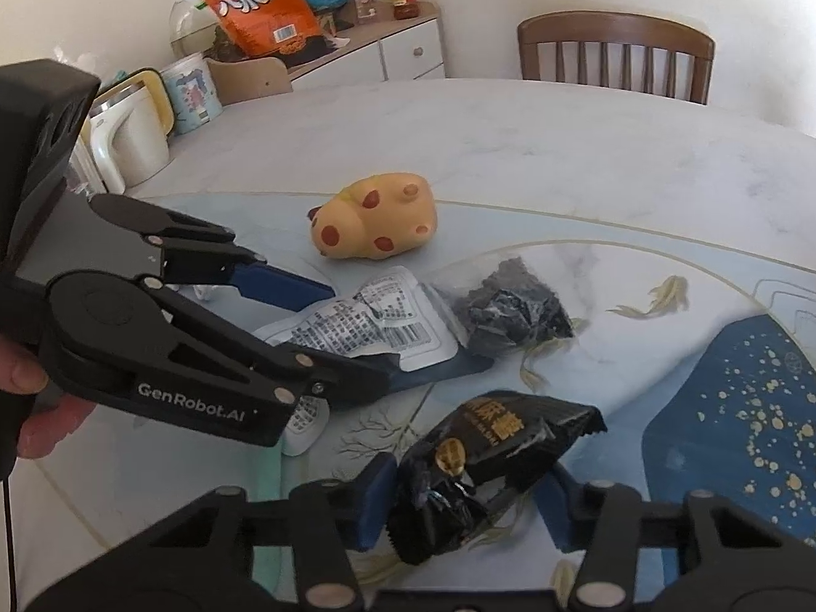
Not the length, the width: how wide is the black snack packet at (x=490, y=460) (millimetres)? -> 32 mm
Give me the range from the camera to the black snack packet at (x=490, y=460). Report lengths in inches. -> 4.8 in
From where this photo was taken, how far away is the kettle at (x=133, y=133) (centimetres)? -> 42.1 cm
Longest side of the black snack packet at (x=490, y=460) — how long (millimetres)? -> 64 mm
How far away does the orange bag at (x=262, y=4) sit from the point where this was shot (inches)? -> 21.0 in
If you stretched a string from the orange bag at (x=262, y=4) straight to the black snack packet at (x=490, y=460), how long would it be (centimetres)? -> 81.2 cm
